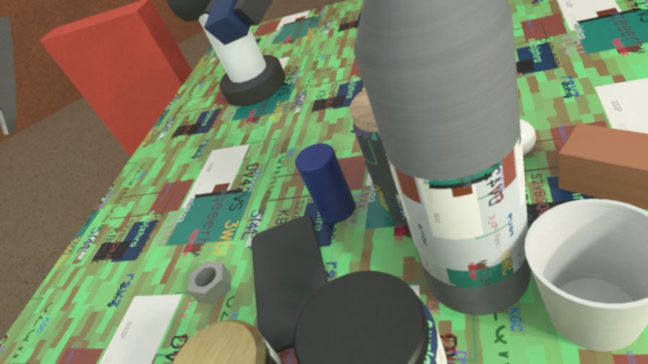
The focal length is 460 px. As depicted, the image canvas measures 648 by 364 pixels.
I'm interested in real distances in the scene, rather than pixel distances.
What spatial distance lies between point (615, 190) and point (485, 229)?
17.5 centimetres

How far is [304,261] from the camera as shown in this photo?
1.540 feet

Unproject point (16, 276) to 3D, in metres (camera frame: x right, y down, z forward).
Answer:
(-1.263, 0.390, 1.895)

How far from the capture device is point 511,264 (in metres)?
0.341

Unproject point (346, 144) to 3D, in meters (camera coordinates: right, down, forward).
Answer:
(0.029, -0.050, 0.606)

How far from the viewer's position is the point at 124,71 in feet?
6.196

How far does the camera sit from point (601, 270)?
35.4cm

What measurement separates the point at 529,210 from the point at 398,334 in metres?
0.238

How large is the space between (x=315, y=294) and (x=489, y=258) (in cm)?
12.7

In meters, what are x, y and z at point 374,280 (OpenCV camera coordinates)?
(0.032, 0.062, 0.292)

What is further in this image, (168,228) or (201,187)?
(201,187)

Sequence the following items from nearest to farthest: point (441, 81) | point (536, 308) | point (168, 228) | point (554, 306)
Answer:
1. point (441, 81)
2. point (554, 306)
3. point (536, 308)
4. point (168, 228)

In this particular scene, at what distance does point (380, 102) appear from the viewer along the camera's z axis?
0.264 metres

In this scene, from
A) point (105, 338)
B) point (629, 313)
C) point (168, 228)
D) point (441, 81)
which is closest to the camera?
point (441, 81)

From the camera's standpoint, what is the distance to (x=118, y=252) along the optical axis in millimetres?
597

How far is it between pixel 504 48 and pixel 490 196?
0.312 feet

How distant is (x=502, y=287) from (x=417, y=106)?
0.183 meters

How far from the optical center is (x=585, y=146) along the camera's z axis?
40.7cm

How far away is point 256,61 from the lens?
757mm

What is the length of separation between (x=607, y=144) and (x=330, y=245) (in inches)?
10.69

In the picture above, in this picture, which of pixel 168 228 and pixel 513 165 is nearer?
pixel 513 165

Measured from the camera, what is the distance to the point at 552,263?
1.150 ft

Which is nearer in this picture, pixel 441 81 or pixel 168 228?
pixel 441 81
